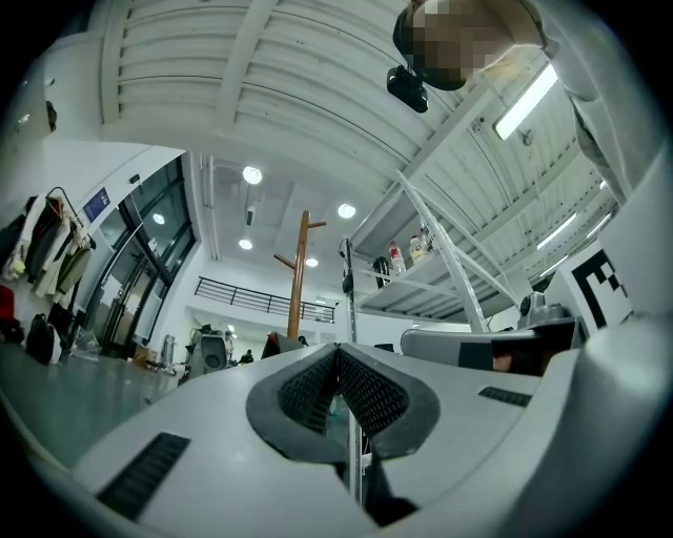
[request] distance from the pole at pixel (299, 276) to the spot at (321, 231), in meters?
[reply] around 4.544 meters
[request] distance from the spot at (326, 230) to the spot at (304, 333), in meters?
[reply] around 3.831 meters
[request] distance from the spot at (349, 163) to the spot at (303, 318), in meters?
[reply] around 5.539 meters
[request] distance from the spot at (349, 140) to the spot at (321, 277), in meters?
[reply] around 5.704 meters
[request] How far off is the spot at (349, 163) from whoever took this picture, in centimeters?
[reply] around 152.8 centimeters
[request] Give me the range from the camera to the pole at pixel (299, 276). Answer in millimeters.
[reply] around 519 millimeters
